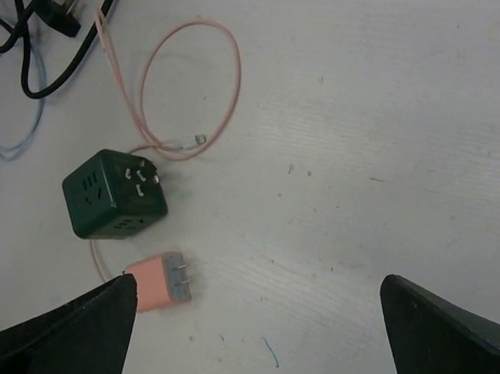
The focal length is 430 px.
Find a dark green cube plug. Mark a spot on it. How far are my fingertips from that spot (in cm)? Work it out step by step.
Where the fingertips would meet: pixel (258, 284), depth ≈ 14.9 cm
Dark green cube plug: pixel (113, 193), depth ≈ 32.1 cm
Ahead = object depth - fingertip depth = 32.1 - 14.9 = 17.2 cm
Right of the fingertips ≈ -11.1 cm
Down from the fingertips ≈ -4.8 cm
Total distance = √(ahead² + right² + down²) = √(17.2² + (-11.1)² + (-4.8)²) = 21.0 cm
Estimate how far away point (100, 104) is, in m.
0.41
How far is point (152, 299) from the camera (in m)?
0.34
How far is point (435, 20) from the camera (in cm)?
25.8
